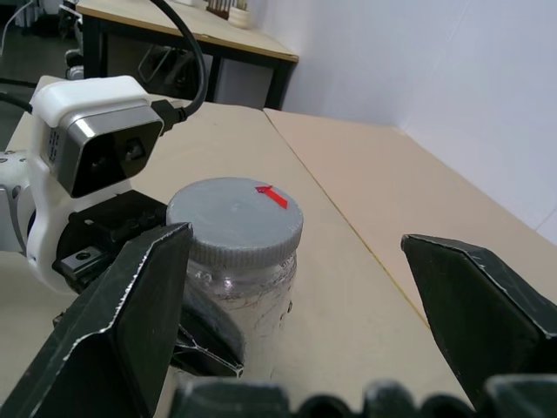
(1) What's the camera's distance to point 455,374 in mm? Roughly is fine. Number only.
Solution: 79
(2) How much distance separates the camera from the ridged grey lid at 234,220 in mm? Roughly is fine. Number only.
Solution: 123
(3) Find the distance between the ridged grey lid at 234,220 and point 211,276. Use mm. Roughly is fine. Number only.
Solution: 21
